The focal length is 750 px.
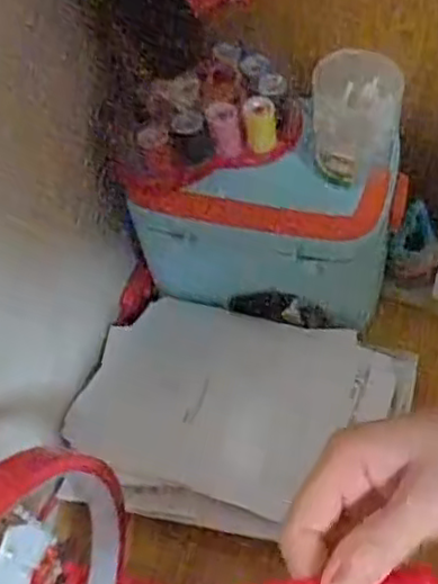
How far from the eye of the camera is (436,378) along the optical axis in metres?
0.650

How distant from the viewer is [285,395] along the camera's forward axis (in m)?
0.634

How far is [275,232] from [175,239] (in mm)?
86

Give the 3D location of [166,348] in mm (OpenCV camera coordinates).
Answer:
(-43, 49, 650)

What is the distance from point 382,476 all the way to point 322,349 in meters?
0.345

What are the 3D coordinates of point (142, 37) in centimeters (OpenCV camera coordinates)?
(-5.1, -17.8, 55.2)

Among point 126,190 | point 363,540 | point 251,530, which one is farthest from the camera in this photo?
point 126,190

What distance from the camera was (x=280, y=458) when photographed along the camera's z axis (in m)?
0.636

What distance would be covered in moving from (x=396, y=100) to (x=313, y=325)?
7.99 inches

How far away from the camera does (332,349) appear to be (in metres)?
0.626

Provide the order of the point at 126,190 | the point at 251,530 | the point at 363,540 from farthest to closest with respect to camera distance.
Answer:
1. the point at 126,190
2. the point at 251,530
3. the point at 363,540

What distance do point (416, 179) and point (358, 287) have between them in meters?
0.126

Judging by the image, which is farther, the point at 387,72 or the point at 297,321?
the point at 297,321

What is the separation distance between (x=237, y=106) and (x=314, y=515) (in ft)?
1.239

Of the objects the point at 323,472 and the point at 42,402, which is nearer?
the point at 323,472

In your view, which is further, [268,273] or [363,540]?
[268,273]

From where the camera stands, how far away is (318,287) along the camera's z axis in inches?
24.39

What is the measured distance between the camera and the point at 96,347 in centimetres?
73.0

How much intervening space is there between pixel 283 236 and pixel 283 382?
0.127 meters

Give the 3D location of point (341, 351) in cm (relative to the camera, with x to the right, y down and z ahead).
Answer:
(10.4, 5.1, 62.4)

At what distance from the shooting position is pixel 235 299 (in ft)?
2.156

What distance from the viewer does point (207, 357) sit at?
0.647m

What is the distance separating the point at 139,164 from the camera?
23.55 inches
